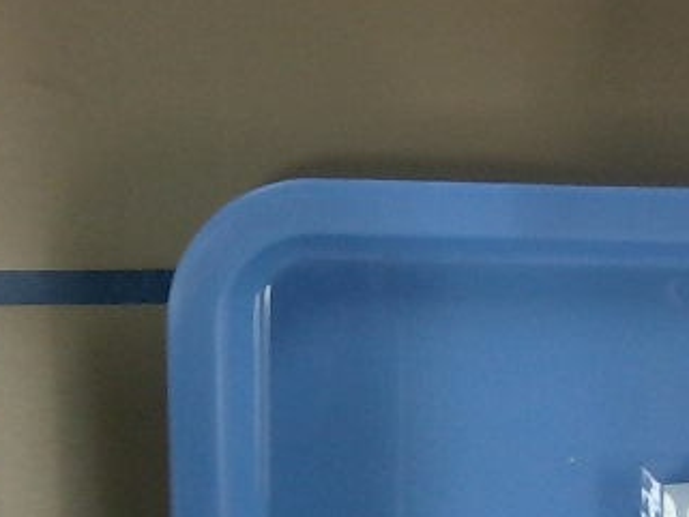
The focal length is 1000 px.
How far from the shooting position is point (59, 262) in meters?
0.279

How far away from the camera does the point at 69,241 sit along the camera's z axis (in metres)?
0.279

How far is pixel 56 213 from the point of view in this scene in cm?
27.7

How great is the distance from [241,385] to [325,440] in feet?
0.114

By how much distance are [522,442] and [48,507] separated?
0.459ft

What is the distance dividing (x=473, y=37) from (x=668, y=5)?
5.7 centimetres

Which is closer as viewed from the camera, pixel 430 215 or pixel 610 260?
pixel 430 215

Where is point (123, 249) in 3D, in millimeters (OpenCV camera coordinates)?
(-61, -2, 280)

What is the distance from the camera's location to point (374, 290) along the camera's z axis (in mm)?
285

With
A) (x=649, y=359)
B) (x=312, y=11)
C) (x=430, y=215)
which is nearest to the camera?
(x=430, y=215)

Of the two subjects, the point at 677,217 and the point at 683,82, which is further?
the point at 683,82

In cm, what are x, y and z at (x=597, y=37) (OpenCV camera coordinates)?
(7.1, -6.2, 28.0)

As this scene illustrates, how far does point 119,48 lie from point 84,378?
0.092 metres

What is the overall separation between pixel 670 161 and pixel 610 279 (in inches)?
1.51

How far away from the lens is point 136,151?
10.87 inches

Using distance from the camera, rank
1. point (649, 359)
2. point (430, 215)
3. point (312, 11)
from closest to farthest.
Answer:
point (430, 215)
point (312, 11)
point (649, 359)

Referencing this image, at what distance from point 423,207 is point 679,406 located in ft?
0.359

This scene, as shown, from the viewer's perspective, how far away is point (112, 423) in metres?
0.287

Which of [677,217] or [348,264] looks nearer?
[677,217]

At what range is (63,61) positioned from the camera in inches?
10.68

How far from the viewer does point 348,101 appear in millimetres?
278

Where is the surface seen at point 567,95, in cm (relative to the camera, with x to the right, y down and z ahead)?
(6.3, -4.6, 28.2)

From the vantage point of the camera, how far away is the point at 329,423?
0.951ft
